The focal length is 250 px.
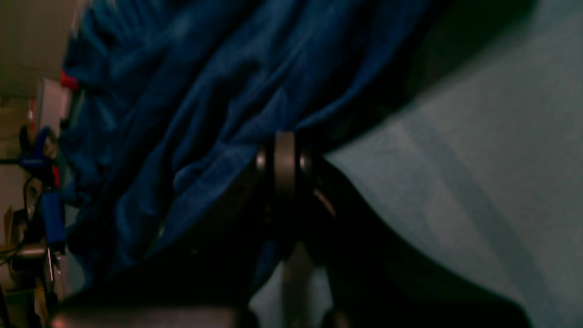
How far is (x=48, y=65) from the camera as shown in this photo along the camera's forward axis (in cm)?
55.8

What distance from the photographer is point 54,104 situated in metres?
0.538

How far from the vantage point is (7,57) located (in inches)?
20.20

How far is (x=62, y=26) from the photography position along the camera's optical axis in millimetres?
517

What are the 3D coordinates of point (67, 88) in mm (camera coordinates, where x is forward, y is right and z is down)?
(495, -450, -152)

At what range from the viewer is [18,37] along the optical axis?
496mm

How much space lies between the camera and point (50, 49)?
537mm

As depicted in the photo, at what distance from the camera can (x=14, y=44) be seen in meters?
0.503

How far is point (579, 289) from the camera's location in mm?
62

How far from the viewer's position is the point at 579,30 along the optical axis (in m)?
0.062
